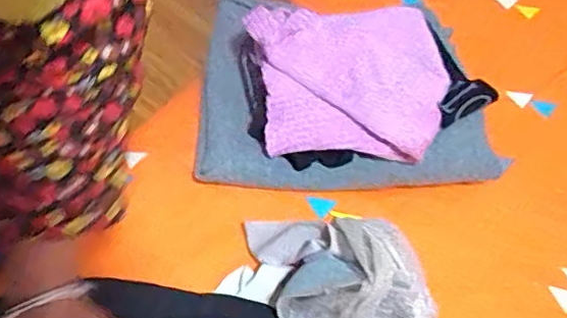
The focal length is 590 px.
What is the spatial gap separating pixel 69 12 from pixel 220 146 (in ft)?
1.13

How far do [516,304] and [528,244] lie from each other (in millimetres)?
72

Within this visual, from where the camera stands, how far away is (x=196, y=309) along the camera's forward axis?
0.50 metres

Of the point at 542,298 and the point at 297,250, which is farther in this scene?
the point at 542,298

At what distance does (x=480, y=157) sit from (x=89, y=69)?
47.0 cm

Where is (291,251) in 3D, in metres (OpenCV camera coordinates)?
(0.006, 0.087, 0.558)

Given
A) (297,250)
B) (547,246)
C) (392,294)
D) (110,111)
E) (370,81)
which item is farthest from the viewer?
(547,246)

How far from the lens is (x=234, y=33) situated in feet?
2.23

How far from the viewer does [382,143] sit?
59.6 cm

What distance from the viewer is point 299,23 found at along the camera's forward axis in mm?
624

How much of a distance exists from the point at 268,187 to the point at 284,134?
0.199ft

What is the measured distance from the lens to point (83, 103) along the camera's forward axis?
0.996 ft

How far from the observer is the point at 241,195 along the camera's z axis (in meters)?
0.63

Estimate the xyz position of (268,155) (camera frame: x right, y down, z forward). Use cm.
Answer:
(-1.7, -0.3, 60.4)

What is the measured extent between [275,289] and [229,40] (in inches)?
11.54

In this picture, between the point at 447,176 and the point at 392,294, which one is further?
the point at 447,176

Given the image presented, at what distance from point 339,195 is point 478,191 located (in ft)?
0.51

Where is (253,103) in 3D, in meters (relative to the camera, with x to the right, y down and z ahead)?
(-0.035, -0.061, 0.654)

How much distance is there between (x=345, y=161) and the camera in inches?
24.18

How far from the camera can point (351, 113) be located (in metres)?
0.60

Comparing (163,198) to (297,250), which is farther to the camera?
(163,198)

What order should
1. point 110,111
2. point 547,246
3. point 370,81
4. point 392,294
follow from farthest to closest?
point 547,246 > point 370,81 > point 392,294 > point 110,111

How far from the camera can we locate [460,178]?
663 mm
